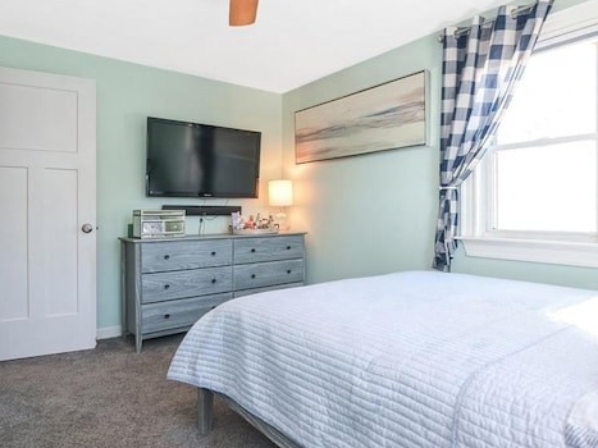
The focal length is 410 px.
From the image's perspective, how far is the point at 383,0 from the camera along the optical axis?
2516 millimetres

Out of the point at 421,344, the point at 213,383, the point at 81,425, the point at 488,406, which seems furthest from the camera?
the point at 81,425

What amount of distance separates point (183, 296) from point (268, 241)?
89cm

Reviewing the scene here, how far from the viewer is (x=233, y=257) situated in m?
3.49

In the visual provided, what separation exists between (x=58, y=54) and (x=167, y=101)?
876mm

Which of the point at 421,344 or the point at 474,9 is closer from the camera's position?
the point at 421,344

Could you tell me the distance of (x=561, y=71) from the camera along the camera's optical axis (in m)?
2.42

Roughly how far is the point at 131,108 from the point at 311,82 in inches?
67.1

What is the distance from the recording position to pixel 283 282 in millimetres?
3819

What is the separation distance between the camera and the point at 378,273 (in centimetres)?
338

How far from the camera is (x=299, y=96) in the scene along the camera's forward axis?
4.20 m

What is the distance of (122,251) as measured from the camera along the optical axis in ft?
11.3

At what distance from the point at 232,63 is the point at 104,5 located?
117 cm

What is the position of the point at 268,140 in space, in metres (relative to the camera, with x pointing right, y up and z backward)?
(-0.33, 0.89, -4.32)

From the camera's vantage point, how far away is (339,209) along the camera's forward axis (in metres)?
3.73

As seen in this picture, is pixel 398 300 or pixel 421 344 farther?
pixel 398 300

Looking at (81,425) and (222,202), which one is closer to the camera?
(81,425)

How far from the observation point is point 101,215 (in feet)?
11.1

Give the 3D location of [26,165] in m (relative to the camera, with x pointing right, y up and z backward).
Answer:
(-1.97, 0.42, -2.96)

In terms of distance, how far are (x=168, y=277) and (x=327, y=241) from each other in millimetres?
1481

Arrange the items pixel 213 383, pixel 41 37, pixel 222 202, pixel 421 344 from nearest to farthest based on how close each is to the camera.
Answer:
1. pixel 421 344
2. pixel 213 383
3. pixel 41 37
4. pixel 222 202

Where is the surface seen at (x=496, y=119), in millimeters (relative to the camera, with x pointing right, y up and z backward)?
(1218, 646, -2510)

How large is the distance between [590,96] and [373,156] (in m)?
1.53
